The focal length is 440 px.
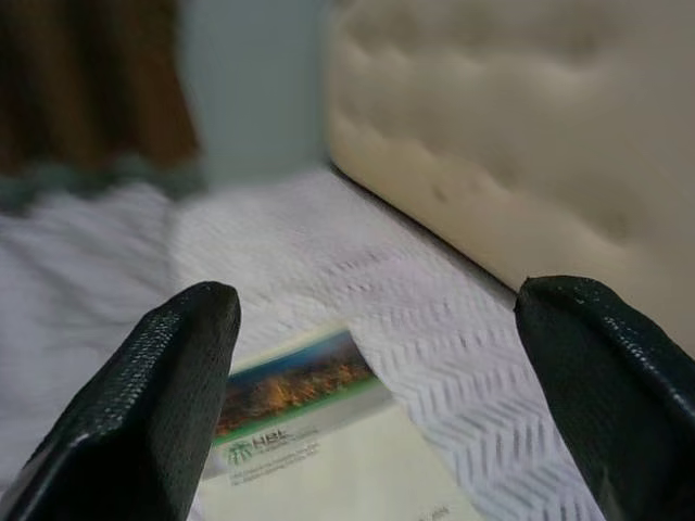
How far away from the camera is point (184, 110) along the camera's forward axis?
92.2 cm

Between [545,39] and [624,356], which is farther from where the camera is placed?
[545,39]

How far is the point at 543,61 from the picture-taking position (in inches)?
19.05

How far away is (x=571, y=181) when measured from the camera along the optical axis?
1.560ft

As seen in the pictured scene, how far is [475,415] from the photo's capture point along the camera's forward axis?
45.0 cm

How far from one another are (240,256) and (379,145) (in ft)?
1.126

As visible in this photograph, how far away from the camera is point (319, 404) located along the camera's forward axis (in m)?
0.470

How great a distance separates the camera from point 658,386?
6.1 cm

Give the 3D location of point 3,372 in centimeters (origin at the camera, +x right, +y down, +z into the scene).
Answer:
(-38.8, 12.6, 49.2)

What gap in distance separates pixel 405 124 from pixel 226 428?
0.562 metres

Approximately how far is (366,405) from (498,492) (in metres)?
0.148

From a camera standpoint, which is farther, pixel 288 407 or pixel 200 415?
pixel 288 407

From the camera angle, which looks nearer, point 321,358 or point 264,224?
point 321,358

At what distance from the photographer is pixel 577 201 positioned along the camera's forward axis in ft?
1.553

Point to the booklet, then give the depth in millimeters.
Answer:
[314, 434], 438 millimeters

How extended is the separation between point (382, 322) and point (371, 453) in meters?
0.194

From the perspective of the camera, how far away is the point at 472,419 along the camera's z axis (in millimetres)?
446

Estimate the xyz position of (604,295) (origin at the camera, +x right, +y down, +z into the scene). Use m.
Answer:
(0.046, 0.006, 0.081)
